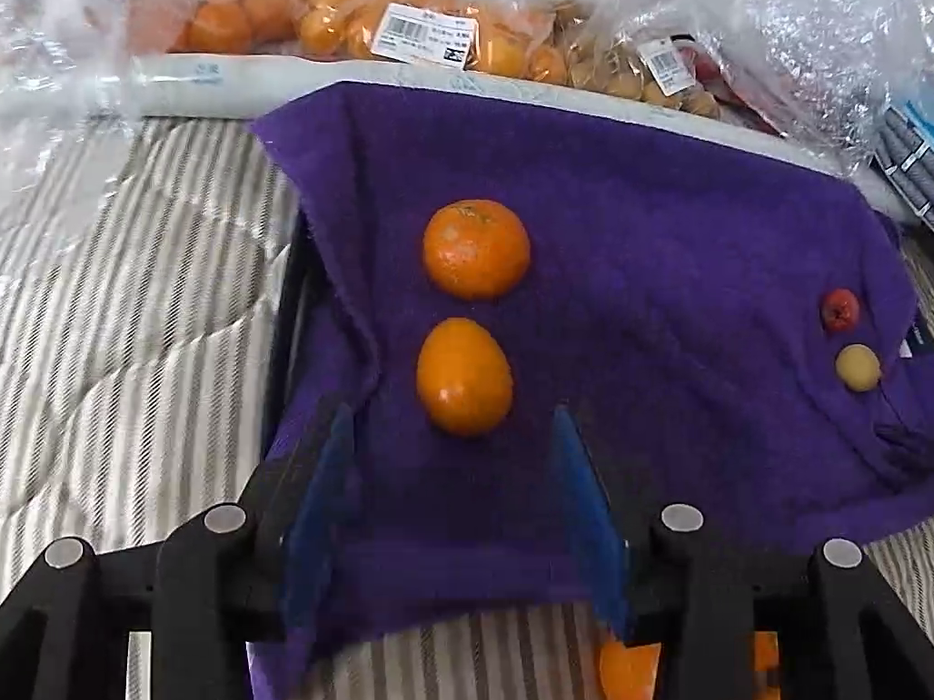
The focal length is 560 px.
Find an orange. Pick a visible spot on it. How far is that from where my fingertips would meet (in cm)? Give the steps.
Where the fingertips would meet: at (451, 415), depth ≈ 13.1 cm
Orange: at (463, 375), depth ≈ 17.5 cm
Forward = object depth − fingertip depth = 17.5 − 13.1 = 4.4 cm
Right of the fingertips ≈ 0.4 cm
Down from the fingertips ≈ -0.1 cm
Distance = √(forward² + right² + down²) = √(4.4² + 0.4² + (-0.1)²) = 4.4 cm
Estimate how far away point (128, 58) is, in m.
0.237
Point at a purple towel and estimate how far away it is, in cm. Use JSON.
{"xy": [666, 310], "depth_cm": 23.6}
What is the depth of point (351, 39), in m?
0.312
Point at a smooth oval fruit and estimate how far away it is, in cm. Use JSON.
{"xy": [625, 670], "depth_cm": 12.4}
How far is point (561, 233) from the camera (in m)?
0.253
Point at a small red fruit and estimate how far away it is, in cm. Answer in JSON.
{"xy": [837, 310], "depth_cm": 24.3}
